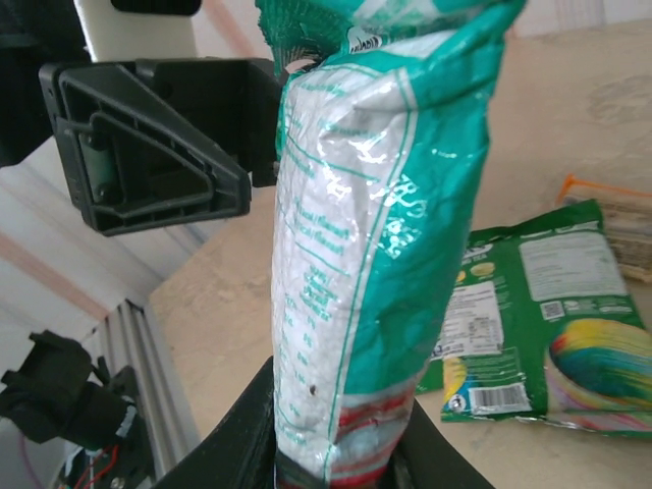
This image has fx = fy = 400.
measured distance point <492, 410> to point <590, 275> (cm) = 11
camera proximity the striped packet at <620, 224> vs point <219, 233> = striped packet at <620, 224>
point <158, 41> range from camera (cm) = 18
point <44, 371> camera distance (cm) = 40
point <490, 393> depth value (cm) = 27
